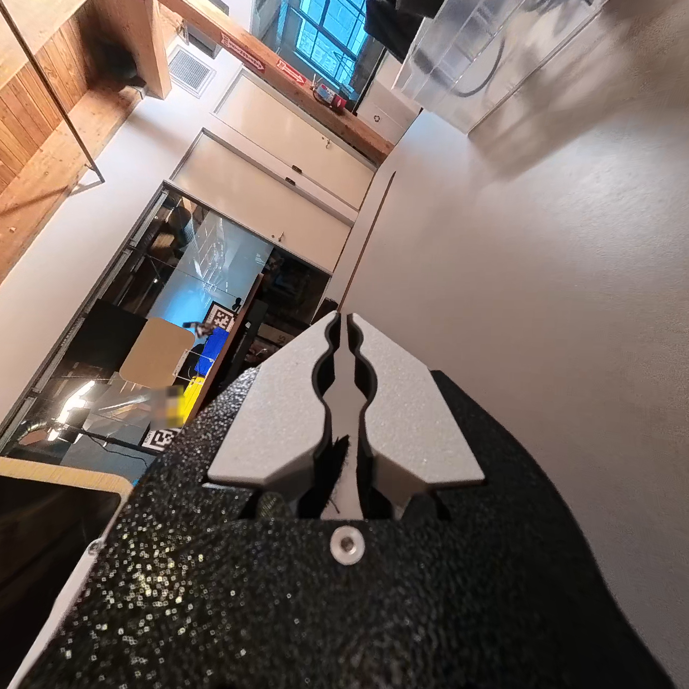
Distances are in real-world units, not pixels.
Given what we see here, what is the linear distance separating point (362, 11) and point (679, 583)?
610.5cm

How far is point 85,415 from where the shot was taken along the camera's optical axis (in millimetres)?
1309

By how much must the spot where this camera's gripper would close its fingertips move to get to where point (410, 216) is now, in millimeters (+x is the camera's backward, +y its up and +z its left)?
(-249, 163, -91)

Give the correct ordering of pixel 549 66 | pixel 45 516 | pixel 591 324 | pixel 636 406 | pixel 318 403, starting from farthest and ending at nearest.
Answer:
1. pixel 45 516
2. pixel 549 66
3. pixel 591 324
4. pixel 636 406
5. pixel 318 403

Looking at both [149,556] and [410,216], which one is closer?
[149,556]

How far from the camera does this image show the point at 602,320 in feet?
0.414

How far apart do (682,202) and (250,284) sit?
4.176 meters

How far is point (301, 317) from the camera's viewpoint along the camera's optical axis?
4217 mm

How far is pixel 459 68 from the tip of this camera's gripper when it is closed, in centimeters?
30.9

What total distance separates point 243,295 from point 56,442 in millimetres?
2563

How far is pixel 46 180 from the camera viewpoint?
3.038 metres

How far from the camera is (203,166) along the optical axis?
12.633 ft

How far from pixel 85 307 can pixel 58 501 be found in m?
3.880

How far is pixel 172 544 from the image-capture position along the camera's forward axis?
53mm

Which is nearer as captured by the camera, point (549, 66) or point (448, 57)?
point (549, 66)

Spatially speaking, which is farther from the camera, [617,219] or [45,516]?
[45,516]

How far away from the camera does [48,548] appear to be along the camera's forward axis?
0.295 meters

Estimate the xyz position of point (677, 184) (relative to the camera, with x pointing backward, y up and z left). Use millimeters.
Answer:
(-124, 69, -142)

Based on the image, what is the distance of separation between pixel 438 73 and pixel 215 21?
12.727 feet

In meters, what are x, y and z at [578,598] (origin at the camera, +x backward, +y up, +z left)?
(-0.047, -0.041, -0.038)

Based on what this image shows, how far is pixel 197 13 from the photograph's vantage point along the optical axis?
8.699 feet

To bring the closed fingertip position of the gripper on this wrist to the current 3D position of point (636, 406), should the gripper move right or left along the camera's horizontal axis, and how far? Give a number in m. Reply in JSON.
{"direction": "right", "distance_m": 0.105}

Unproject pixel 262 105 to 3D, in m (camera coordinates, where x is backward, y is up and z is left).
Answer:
(-4.254, 3.515, 1.207)

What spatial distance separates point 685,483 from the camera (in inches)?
3.40

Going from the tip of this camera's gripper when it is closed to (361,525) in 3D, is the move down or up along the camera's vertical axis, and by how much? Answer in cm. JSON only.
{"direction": "down", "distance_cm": 4.8}

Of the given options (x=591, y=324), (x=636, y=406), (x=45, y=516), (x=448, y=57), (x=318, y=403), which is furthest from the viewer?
(x=45, y=516)

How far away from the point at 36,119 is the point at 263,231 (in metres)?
2.354
